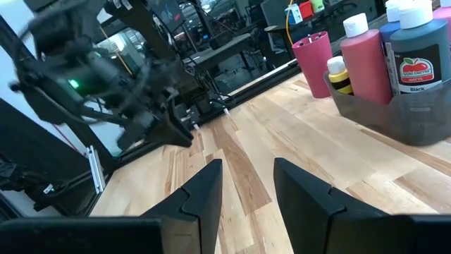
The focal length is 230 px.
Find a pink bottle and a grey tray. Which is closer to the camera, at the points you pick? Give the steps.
Pink bottle: at (362, 49), depth ~ 30.6 cm
Grey tray: at (412, 120), depth ~ 27.8 cm
Depths: 27.8 < 30.6
Closer: grey tray
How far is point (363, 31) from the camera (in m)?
0.311
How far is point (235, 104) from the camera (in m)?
0.759
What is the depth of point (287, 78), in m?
0.763
